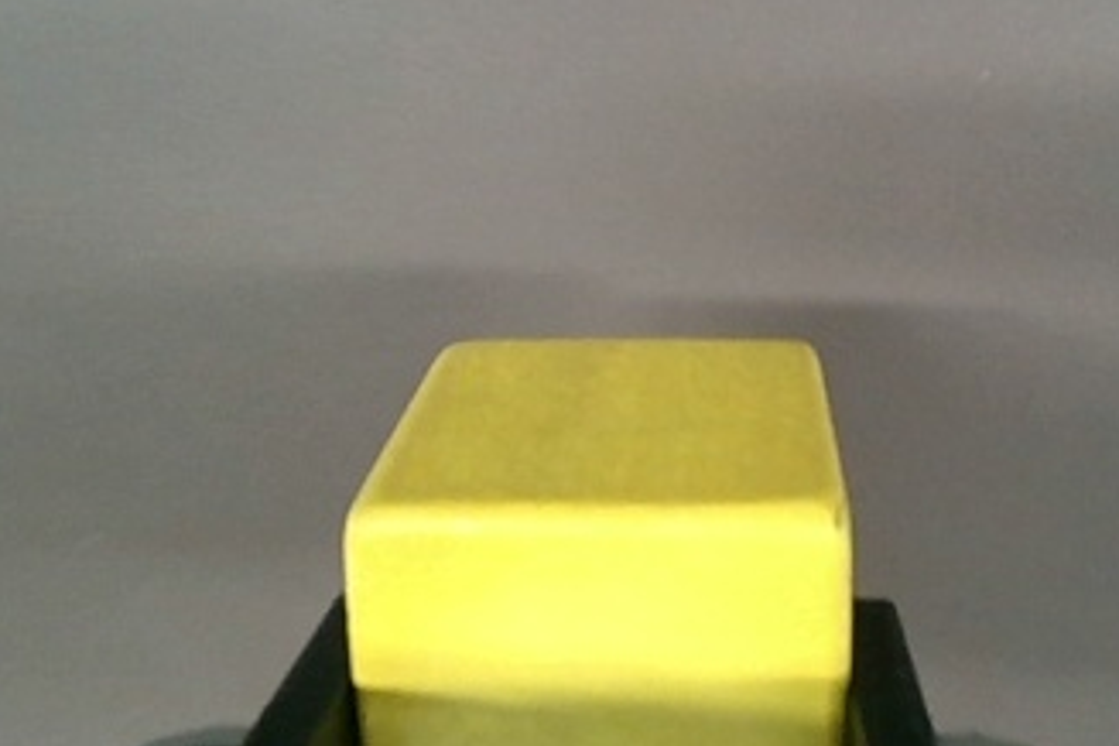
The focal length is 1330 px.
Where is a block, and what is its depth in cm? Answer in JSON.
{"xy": [600, 638], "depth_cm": 13.0}
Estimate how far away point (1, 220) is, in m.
0.239
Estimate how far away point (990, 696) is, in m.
0.256
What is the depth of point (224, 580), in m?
0.254
